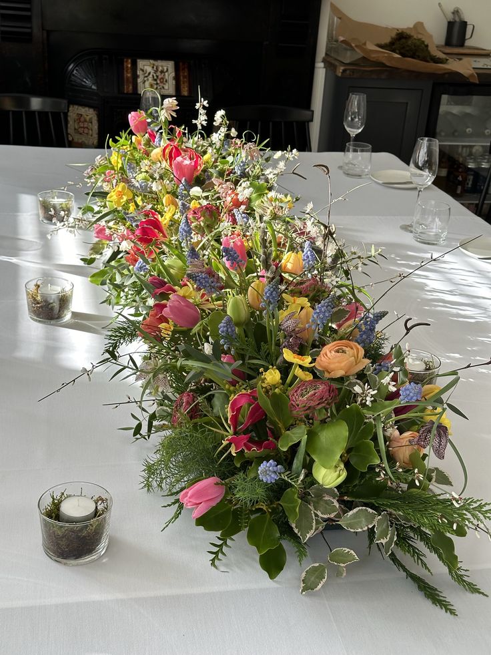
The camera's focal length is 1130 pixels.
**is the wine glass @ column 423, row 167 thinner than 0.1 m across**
yes

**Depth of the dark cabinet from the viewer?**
roughly 4.23 m

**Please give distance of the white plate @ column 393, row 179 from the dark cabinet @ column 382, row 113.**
roughly 1.33 m

